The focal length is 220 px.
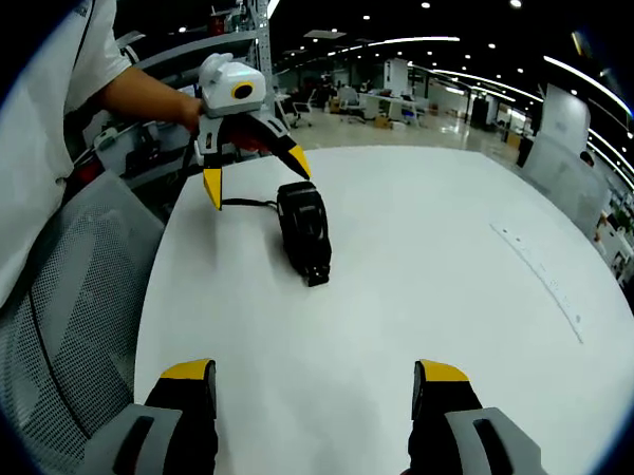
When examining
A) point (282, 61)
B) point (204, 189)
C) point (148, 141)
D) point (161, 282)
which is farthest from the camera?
point (282, 61)

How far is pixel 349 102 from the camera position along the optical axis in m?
4.463

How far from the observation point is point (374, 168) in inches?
19.91

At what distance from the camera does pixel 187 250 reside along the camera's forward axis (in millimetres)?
299

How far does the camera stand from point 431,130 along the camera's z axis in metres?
3.830

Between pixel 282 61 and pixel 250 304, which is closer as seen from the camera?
pixel 250 304

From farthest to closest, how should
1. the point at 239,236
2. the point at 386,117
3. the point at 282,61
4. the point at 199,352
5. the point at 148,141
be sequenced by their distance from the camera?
the point at 282,61 → the point at 386,117 → the point at 148,141 → the point at 239,236 → the point at 199,352

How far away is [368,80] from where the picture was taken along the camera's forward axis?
15.482ft

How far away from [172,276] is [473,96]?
6.524 metres

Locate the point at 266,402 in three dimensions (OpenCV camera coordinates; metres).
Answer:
(-0.041, 0.134, 0.142)

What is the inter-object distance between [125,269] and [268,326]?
0.241 meters

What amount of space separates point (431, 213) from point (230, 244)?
0.321 m

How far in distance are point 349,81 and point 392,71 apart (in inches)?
46.93

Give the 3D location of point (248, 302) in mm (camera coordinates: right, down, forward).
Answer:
(-72, 68, 222)

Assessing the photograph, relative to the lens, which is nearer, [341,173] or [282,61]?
[341,173]

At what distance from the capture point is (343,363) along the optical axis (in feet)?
0.557

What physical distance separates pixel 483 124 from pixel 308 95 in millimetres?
4520

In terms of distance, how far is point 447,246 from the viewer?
0.910ft

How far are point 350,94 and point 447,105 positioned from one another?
250.1cm

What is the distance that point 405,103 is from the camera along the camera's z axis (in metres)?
3.856

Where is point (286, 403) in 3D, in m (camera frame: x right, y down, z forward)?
(-0.024, 0.133, 0.143)

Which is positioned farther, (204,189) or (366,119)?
(366,119)

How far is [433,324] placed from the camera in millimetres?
192
